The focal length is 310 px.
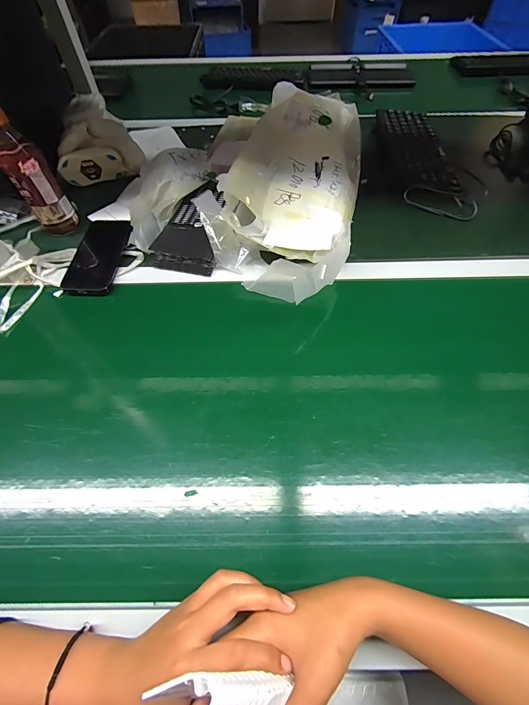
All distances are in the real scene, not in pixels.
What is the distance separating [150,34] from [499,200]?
1847 mm

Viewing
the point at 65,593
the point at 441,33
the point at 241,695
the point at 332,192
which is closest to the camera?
the point at 241,695

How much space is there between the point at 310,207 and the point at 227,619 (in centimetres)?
49.9

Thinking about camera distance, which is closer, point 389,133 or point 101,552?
point 101,552

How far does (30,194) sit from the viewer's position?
509 millimetres

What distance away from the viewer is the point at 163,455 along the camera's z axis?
1165mm

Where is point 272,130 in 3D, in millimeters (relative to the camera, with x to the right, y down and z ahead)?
(14, -401, 566)

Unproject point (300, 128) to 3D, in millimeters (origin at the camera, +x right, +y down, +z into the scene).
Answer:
(67, -419, 585)

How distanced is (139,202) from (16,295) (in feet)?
0.790

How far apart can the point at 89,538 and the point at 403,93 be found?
1.305 m

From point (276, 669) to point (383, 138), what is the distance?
86.9 centimetres

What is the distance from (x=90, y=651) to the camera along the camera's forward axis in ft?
0.784

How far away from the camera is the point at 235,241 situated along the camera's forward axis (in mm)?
490

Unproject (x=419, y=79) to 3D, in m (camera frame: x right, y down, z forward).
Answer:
(0.486, -0.859, 0.983)

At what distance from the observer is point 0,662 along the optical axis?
22.9 centimetres

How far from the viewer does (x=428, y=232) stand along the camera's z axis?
1.810 feet

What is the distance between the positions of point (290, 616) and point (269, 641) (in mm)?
20

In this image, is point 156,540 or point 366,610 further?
point 156,540

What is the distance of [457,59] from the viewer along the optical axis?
1.005m

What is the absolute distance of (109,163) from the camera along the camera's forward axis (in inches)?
25.31

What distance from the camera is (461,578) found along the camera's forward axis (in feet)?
0.968

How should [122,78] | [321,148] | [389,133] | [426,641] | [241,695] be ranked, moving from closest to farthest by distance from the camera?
[241,695], [426,641], [321,148], [389,133], [122,78]

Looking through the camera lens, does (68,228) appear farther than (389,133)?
No
